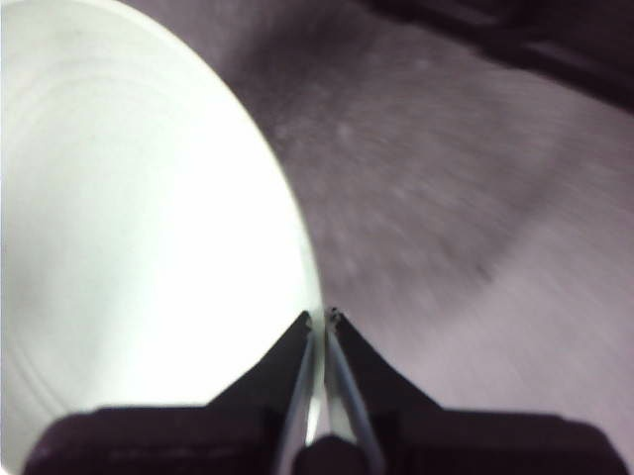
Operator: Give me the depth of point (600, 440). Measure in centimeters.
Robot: 5.5 centimeters.
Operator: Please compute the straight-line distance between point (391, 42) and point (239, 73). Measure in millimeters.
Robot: 94 millimeters.
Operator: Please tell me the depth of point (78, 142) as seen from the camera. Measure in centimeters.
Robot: 18.0 centimeters.
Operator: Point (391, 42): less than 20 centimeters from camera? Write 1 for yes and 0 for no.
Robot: 0
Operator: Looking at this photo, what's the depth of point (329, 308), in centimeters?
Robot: 27.5 centimeters.
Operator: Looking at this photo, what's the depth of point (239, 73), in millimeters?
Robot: 275 millimeters.
